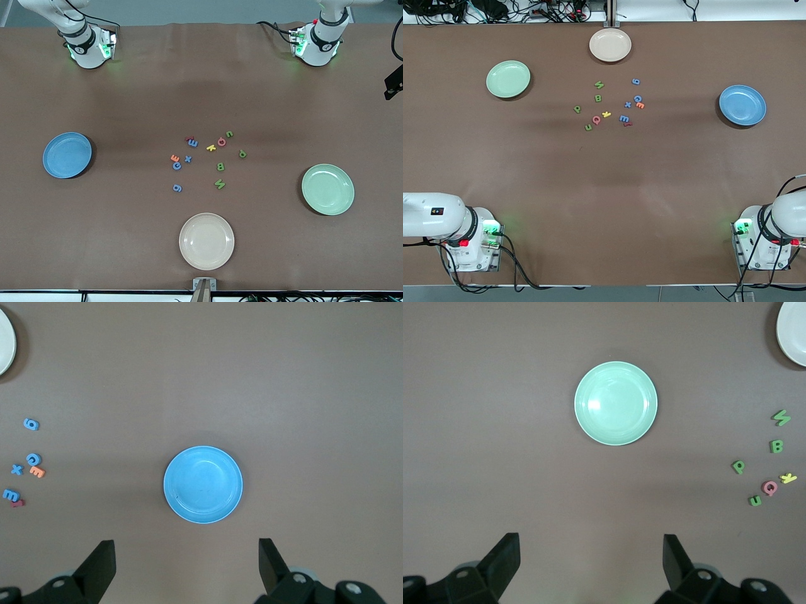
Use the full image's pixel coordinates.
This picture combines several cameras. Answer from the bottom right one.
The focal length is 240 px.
### What's the depth to the green plate seen at (615, 402)? Use meters. Reply in plain English.
The distance between the lens and the green plate seen at (615, 402) is 0.606 m.

### i need the depth for point (430, 394)
Use meters. Reply in plain English.
Point (430, 394) has a depth from the camera of 0.625 m.

### Quick one: depth of point (796, 524)? Use meters. Reply in plain English.
In camera coordinates, point (796, 524) has a depth of 0.634 m.

### Give me the range from the camera to point (438, 373). Use meters. Reply in plain English.
From the lens, point (438, 373) is about 0.618 m away.

### How far does the green plate seen at (615, 402) sit from point (796, 524)? Use meters. Reply in plain English.
The distance from point (796, 524) to the green plate seen at (615, 402) is 0.570 m.

### Say the depth of point (748, 563). Use meters. Reply in plain English.
From the viewpoint of this photo, point (748, 563) is 0.652 m away.

